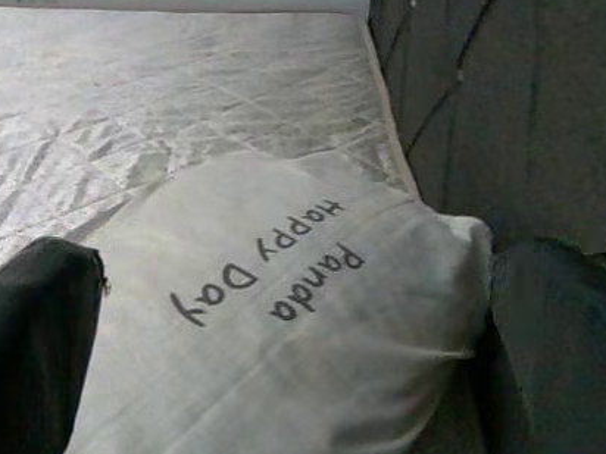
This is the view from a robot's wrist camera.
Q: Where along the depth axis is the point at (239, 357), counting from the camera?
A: 32.4 centimetres
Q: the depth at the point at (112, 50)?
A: 103.2 centimetres
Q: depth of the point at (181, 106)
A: 88.2 centimetres
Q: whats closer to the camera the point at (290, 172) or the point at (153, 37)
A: the point at (290, 172)
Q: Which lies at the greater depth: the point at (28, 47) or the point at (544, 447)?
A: the point at (28, 47)
